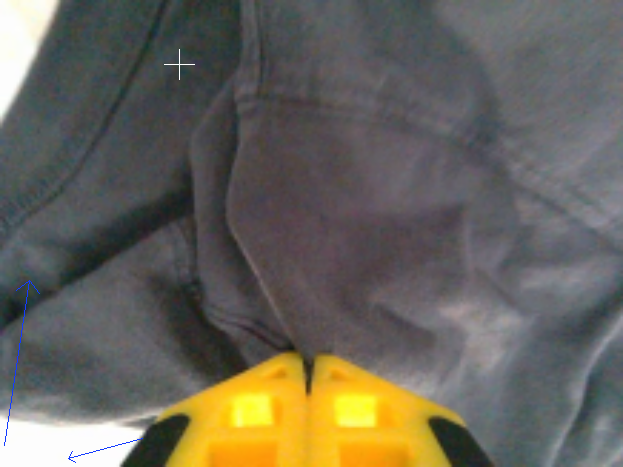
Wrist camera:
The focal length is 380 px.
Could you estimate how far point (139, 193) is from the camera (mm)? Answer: 115mm
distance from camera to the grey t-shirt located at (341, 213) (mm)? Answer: 119mm
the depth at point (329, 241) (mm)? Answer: 119mm
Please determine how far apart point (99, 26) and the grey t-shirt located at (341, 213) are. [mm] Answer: 87mm
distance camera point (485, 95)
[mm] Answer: 120mm
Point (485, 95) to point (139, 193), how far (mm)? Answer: 111mm
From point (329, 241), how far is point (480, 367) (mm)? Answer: 84mm
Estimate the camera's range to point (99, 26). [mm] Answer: 107mm
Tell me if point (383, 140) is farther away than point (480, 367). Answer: No
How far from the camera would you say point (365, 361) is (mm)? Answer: 116mm
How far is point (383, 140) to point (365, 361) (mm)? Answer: 67mm
